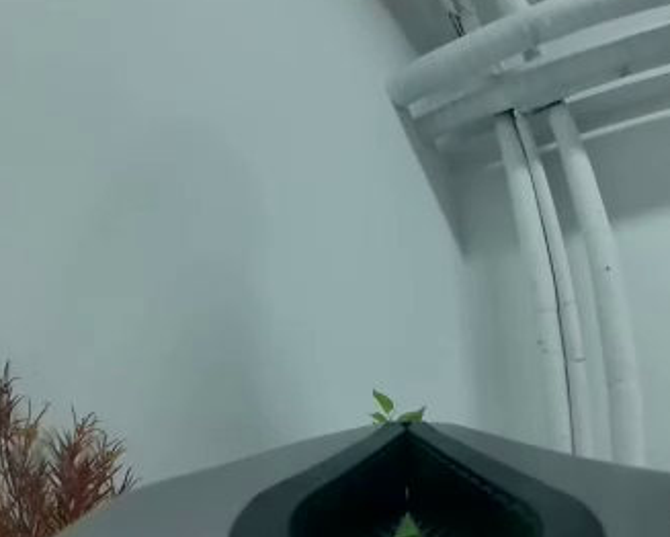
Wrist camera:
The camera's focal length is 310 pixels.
the surface at (457, 261) depth (centimetres)	110.7
the surface at (648, 119) depth (centimetres)	75.3
the surface at (570, 447) depth (centimetres)	59.1
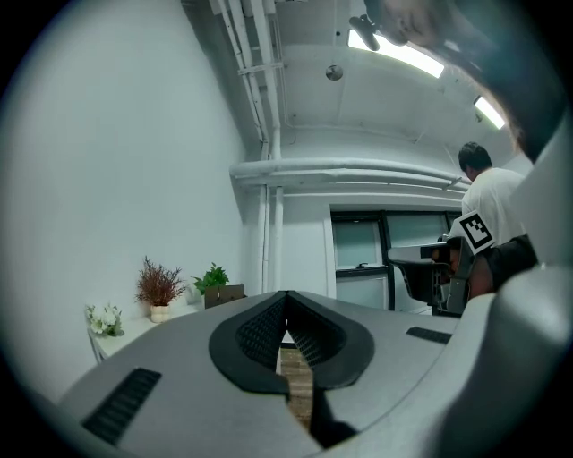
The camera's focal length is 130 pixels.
the surface at (343, 142) depth (centimetres)	181.1
the surface at (267, 291) depth (centimetres)	131.9
the surface at (269, 241) depth (centimetres)	152.1
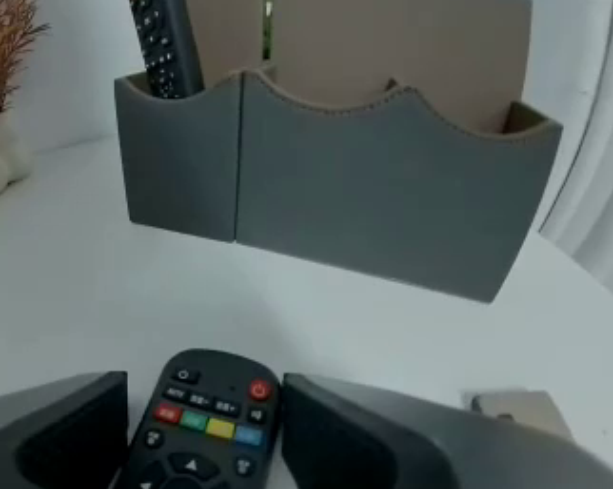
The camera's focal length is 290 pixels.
the surface at (212, 118) depth (centimetres)	14.1
the surface at (383, 117) depth (centimetres)	13.3
the surface at (39, 88) depth (centimetres)	23.0
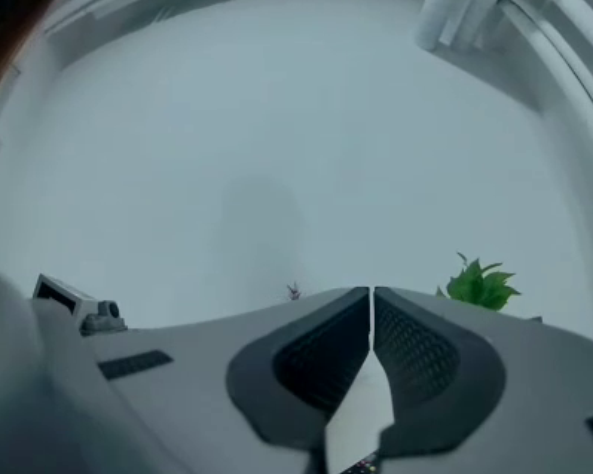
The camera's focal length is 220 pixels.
the surface at (504, 48) depth (centimetres)	56.0
the surface at (465, 144) depth (centimetres)	60.7
the surface at (532, 113) depth (centimetres)	54.8
